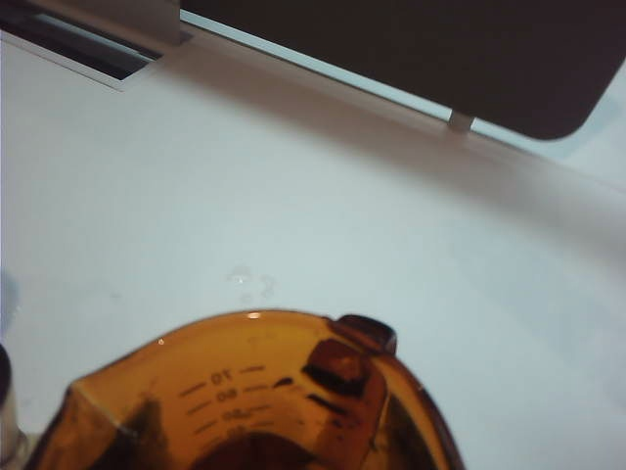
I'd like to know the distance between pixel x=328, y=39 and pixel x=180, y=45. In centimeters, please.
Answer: 17.6 cm or so.
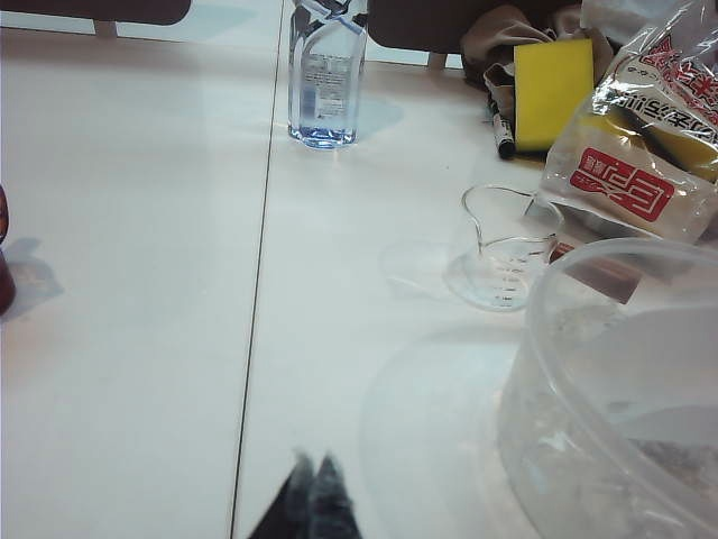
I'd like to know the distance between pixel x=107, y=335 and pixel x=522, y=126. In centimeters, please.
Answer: 38.2 cm or so.
